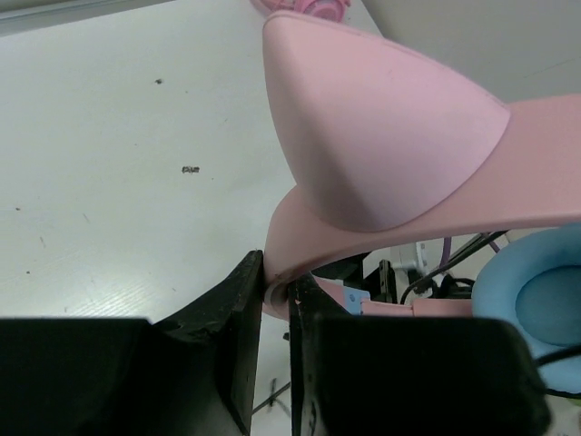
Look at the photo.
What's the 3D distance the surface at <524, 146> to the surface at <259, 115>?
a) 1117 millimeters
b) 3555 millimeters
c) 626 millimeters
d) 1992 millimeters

c

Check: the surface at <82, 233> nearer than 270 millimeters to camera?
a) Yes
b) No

b

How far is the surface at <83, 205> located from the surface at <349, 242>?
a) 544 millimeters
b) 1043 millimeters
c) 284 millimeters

a

